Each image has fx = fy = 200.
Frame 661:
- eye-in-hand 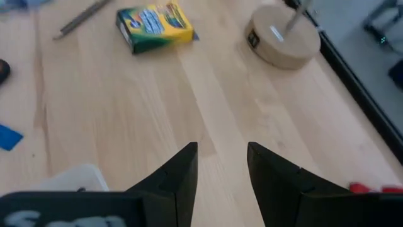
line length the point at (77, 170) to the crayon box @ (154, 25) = 0.23 m
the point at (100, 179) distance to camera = 0.22 m
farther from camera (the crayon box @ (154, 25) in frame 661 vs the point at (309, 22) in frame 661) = the point at (309, 22) in frame 661
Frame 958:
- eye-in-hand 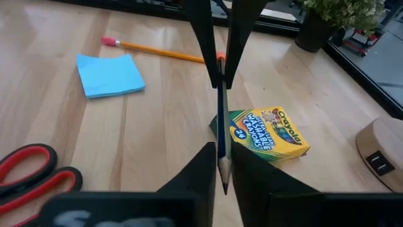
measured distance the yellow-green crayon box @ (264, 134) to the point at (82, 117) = 0.22 m
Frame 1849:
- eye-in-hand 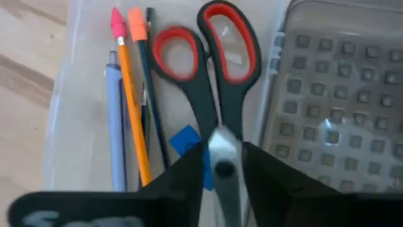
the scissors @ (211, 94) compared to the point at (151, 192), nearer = the point at (151, 192)
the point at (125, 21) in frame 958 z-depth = 0.41 m
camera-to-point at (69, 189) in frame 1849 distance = 0.17 m
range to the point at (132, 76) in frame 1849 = 0.16 m
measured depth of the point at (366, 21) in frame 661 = 2.33 m
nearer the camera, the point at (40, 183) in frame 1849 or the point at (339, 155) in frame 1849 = the point at (339, 155) in frame 1849
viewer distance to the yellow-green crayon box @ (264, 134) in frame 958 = 0.25 m
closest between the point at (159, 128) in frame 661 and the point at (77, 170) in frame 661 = the point at (77, 170) in frame 661
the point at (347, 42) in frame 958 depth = 3.01 m
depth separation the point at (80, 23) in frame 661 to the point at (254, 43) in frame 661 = 0.05 m
